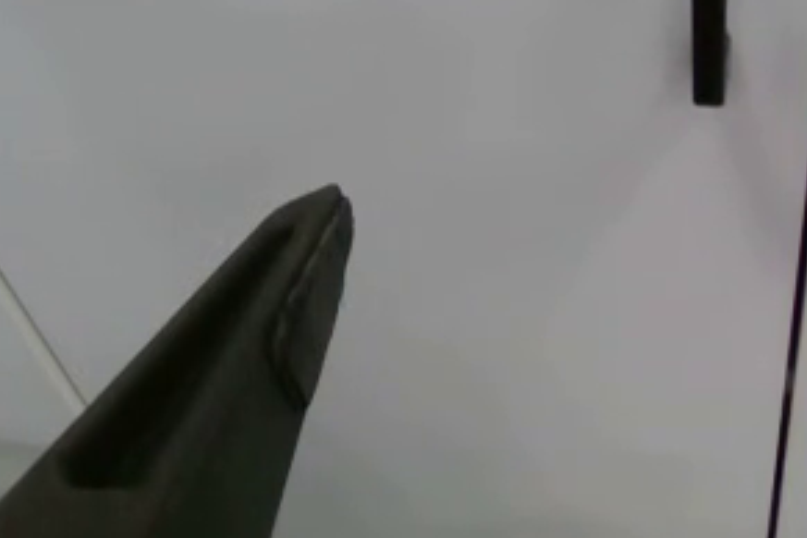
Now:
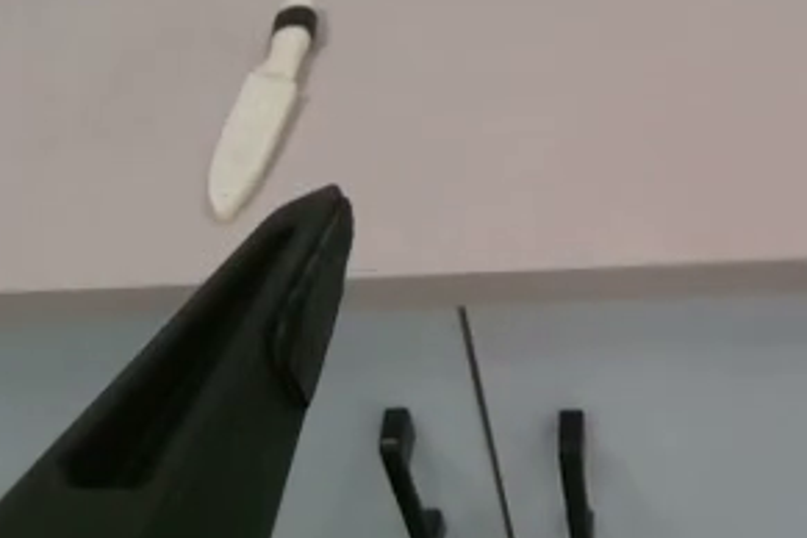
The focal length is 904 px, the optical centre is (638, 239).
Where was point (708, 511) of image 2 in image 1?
out of view
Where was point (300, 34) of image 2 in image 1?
out of view
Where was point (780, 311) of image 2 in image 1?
out of view
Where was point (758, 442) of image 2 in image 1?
out of view
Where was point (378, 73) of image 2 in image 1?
out of view
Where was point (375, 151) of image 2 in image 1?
out of view
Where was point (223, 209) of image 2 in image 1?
out of view
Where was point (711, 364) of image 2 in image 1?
out of view
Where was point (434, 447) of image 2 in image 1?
out of view
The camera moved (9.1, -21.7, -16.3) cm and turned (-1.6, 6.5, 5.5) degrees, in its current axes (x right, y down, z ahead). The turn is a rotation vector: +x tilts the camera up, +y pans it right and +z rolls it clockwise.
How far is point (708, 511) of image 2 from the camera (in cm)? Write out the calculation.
In image 1: out of view, so can't triangulate
Depth ≈ 49.0 cm
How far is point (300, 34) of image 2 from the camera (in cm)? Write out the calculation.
In image 1: out of view, so can't triangulate
Depth ≈ 45.7 cm
